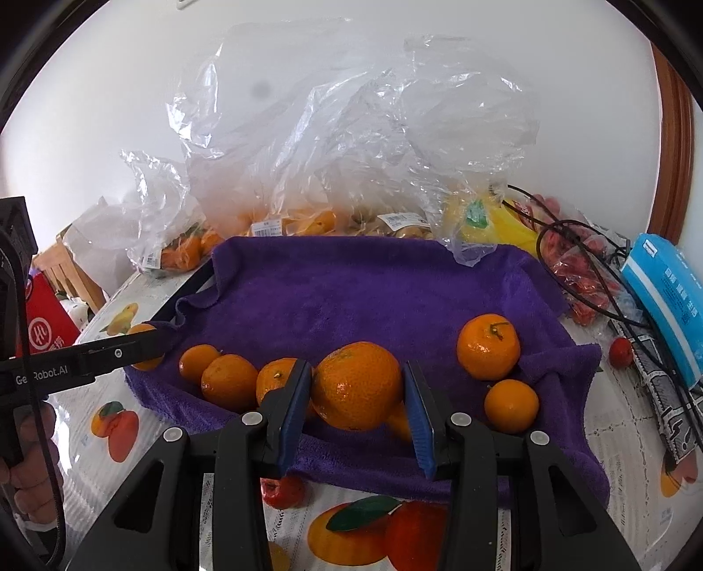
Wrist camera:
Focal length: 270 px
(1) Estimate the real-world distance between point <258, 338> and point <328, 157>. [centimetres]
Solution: Approximately 17.7 centimetres
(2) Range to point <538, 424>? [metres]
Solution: Approximately 0.116 metres
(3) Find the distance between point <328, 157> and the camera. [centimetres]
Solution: Approximately 23.0 centimetres
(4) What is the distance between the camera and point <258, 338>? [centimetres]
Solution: Approximately 22.1 centimetres
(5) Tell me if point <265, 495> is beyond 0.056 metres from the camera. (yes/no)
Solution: Yes
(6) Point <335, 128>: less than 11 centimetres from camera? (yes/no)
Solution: No
